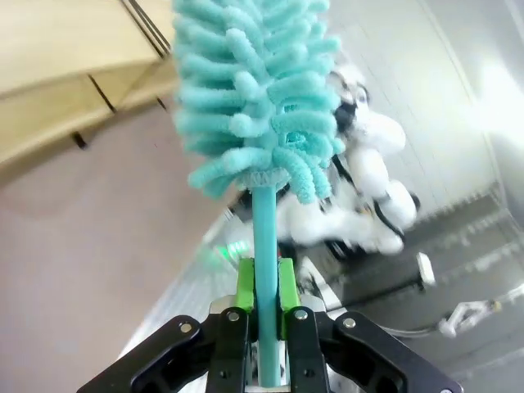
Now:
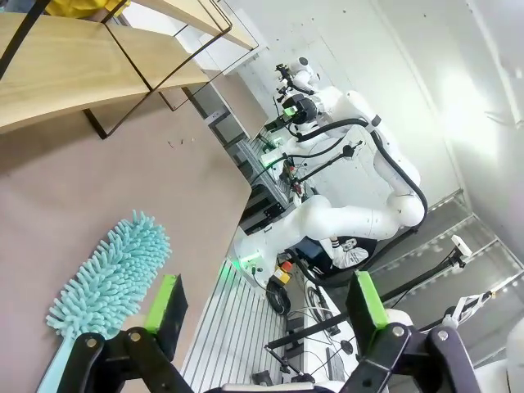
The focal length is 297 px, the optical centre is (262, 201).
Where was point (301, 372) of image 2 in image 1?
hidden
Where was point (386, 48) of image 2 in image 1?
[422, 30]
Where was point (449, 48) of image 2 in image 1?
[485, 34]
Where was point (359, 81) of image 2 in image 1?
[394, 63]
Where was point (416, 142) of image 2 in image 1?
[453, 129]
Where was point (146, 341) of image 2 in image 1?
on the gripper
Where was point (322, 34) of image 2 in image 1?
[356, 14]
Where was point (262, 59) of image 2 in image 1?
hidden
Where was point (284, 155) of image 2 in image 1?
hidden
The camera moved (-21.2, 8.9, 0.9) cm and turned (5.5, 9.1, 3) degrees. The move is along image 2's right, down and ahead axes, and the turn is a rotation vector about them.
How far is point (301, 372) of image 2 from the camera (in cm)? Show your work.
In image 1: hidden, so can't triangulate
Depth ≈ 88.4 cm
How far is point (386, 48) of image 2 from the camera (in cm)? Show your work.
In image 1: (422, 30)
Lens distortion: too large to triangulate
Depth ≈ 294.8 cm
